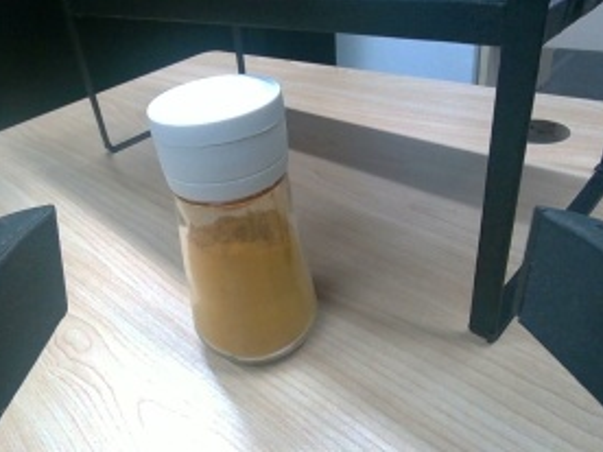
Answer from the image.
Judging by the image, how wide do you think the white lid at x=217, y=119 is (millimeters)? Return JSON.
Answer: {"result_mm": 65}
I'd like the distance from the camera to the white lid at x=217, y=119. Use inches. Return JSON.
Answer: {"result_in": 9}
